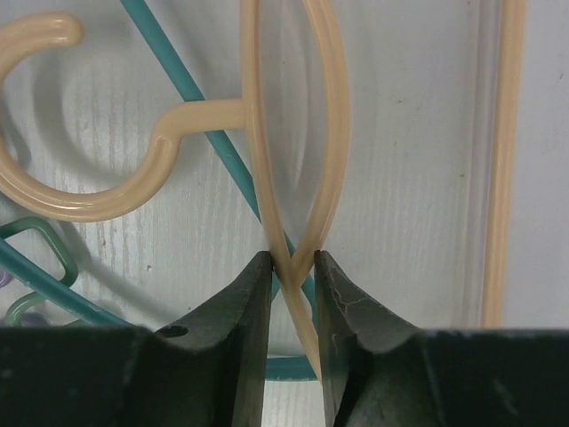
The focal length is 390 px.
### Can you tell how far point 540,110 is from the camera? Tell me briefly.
Relative to the camera, point 540,110 sits at a depth of 168 mm.

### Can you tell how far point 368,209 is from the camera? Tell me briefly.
Relative to the camera, point 368,209 sits at a depth of 170 mm.

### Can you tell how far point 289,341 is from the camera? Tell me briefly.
Relative to the camera, point 289,341 sits at a depth of 183 mm.

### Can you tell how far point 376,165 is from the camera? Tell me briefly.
Relative to the camera, point 376,165 sits at a depth of 166 mm.

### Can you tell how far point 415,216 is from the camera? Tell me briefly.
Relative to the camera, point 415,216 sits at a depth of 174 mm.

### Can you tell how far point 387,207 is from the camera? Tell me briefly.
Relative to the camera, point 387,207 sits at a depth of 171 mm.

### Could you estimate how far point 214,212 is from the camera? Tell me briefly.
From where the picture was taken, point 214,212 is about 162 mm away.

